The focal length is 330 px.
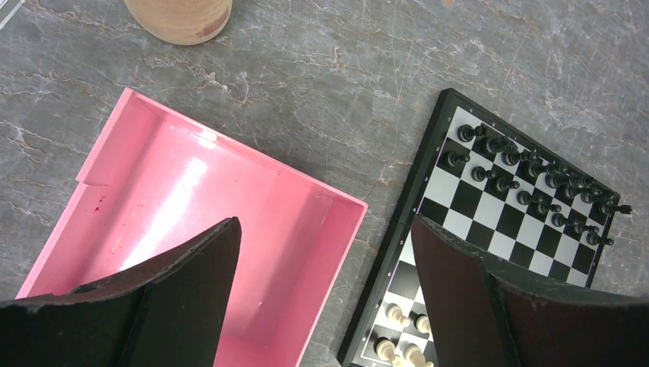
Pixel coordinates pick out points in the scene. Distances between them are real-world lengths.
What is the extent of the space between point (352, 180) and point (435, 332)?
19.9 centimetres

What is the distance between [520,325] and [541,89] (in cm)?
39.7

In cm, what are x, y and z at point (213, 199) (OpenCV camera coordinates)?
(-9.4, 1.3, 26.8)

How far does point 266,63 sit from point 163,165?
11.9cm

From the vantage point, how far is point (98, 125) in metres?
0.244

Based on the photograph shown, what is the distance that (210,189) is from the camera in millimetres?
267

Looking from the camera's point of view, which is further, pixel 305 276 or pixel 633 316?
pixel 305 276

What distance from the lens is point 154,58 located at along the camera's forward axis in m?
0.254

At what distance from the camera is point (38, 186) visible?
0.233 meters

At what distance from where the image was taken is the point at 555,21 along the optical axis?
1.253 feet

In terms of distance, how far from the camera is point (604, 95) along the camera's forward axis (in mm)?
412

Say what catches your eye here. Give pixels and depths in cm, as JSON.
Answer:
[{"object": "pink tray", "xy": [191, 199], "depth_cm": 26.3}]

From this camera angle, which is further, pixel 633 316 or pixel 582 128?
pixel 582 128

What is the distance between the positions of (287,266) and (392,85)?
0.643ft

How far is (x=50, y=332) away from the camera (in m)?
0.048

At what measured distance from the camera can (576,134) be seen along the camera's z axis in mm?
399

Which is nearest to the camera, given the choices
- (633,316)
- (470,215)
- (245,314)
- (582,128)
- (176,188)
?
(633,316)

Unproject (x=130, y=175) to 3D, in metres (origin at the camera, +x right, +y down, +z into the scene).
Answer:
(-0.150, -0.006, 0.247)
